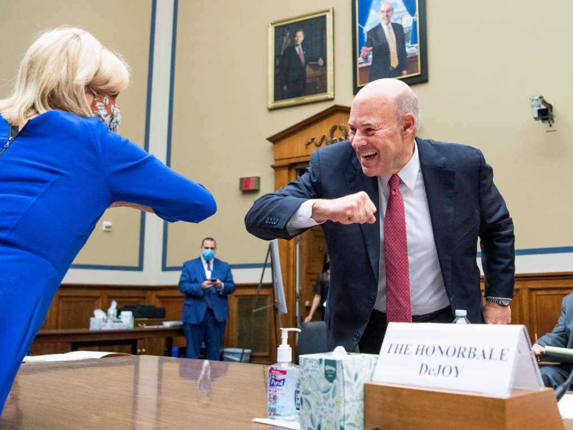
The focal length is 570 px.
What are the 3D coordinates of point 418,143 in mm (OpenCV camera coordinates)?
(404, -219, 1735)

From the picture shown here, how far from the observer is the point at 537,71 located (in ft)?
19.3

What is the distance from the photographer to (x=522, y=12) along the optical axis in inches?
237

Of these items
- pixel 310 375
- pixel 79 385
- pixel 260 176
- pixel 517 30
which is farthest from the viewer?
pixel 260 176

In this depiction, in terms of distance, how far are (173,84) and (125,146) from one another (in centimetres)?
766

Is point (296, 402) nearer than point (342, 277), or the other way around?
point (296, 402)

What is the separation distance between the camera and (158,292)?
26.6ft

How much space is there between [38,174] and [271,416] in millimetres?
618

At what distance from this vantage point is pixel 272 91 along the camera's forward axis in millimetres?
7488

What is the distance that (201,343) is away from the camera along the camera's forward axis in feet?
21.5

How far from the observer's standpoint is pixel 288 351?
42.9 inches

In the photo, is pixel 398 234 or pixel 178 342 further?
pixel 178 342

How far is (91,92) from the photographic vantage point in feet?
4.11

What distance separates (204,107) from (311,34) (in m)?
1.88

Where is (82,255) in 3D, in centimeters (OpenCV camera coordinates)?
(-267, 54, 751)

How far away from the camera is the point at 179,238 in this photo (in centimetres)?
808

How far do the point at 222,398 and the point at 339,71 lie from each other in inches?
244

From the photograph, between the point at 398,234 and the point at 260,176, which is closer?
the point at 398,234

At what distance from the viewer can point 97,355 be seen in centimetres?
233

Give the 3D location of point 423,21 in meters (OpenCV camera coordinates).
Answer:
(1.57, -2.21, 6.49)

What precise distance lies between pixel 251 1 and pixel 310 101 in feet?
6.04

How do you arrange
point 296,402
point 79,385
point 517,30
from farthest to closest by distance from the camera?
point 517,30 > point 79,385 > point 296,402

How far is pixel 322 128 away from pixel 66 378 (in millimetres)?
5614
